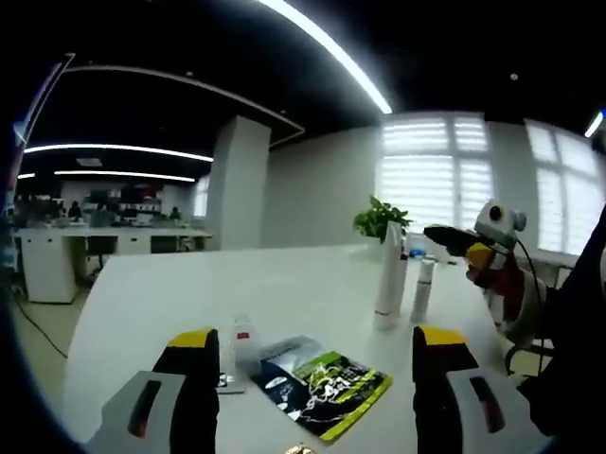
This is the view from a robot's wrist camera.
depth at the white worktop at x=170, y=285: 42 cm.
line length the spot at x=259, y=141 to the white worktop at x=170, y=285: 311 cm.
lens-to-spot at x=259, y=141 distance: 295 cm.
depth of the spot at x=300, y=132: 335 cm.
the spot at x=247, y=152 depth estimate: 283 cm.
sensor-to-spot at x=172, y=240 distance: 257 cm.
viewer distance to the spot at x=270, y=126: 304 cm.
the spot at x=261, y=124 camera distance: 291 cm.
